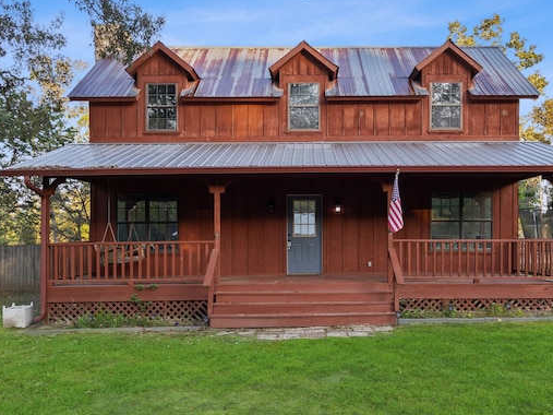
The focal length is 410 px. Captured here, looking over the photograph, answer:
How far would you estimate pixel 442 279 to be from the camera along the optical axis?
28.3ft

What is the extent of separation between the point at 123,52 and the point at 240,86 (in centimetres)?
299

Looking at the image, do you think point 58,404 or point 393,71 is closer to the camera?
point 58,404

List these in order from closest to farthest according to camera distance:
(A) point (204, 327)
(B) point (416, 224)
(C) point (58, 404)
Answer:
(C) point (58, 404)
(A) point (204, 327)
(B) point (416, 224)

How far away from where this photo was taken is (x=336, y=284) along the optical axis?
884 centimetres

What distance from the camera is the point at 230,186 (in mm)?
10680

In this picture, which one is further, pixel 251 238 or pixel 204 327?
pixel 251 238

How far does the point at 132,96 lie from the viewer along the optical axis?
10.9m

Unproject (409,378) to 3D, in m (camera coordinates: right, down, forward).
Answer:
(1.65, 2.12, 5.03)

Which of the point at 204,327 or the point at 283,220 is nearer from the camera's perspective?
the point at 204,327

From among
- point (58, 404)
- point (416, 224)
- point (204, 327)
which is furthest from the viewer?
point (416, 224)

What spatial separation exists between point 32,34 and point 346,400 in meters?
10.6

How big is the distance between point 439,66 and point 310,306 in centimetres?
722

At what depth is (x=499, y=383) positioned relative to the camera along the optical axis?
188 inches

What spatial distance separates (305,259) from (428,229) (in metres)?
3.21

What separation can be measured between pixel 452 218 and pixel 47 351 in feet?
29.7

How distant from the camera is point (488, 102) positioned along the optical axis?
1054 centimetres

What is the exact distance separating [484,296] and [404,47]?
815 centimetres

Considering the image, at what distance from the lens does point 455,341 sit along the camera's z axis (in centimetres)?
654

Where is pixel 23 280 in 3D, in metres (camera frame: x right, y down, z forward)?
(-8.05, 2.32, 13.71)

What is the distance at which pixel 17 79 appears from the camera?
11285 millimetres

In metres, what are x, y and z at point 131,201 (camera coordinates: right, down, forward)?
(-3.66, -0.15, 10.75)

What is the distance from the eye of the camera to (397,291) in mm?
8227
